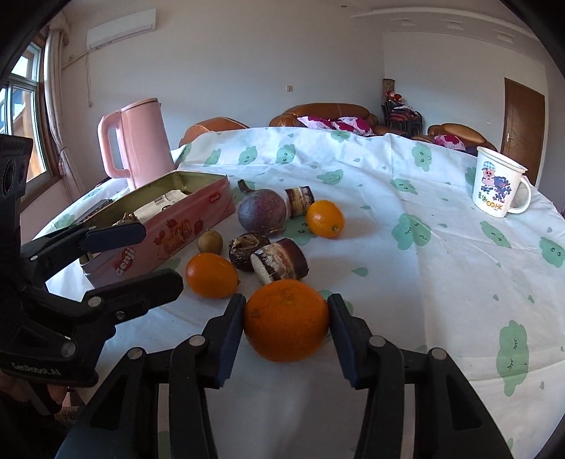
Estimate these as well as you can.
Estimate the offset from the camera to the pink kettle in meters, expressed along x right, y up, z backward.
(-0.337, 0.267, -0.367)

